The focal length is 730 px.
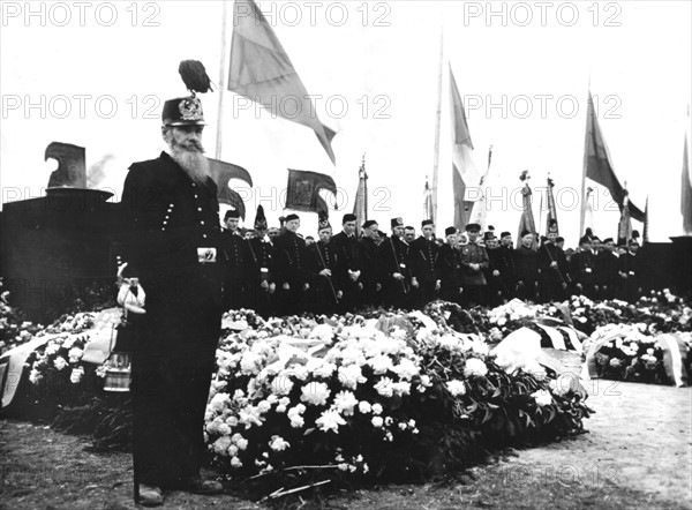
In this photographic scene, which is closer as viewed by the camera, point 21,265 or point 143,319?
point 143,319

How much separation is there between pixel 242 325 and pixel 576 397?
2.89 meters

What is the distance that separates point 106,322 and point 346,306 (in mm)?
5478

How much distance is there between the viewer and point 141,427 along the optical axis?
12.6 ft

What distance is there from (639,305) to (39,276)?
10.3 metres

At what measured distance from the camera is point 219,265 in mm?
4121

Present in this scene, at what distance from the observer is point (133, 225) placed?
3916 mm

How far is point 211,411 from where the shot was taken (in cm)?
438

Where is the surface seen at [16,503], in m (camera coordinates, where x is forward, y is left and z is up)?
(3.68, 1.65, -1.25)

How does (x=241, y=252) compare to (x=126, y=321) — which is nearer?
(x=126, y=321)

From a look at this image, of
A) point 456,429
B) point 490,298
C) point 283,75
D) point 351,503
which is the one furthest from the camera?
point 490,298

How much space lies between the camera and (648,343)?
8203 millimetres

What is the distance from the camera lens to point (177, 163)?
4.00m

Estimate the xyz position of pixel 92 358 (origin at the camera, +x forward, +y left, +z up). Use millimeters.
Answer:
(5742, 1982, -808)

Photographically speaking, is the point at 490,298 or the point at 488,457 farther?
the point at 490,298

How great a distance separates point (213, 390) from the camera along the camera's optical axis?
4.64 metres

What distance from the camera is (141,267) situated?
388cm

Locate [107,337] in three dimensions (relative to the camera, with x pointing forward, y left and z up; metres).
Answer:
(5.94, 1.93, -0.67)

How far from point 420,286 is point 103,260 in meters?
5.96

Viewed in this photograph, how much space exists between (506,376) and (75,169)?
5274 mm

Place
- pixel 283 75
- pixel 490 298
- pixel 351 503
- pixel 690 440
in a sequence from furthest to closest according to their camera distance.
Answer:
pixel 490 298
pixel 283 75
pixel 690 440
pixel 351 503

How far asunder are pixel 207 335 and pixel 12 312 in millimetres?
6109

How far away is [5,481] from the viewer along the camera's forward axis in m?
4.05
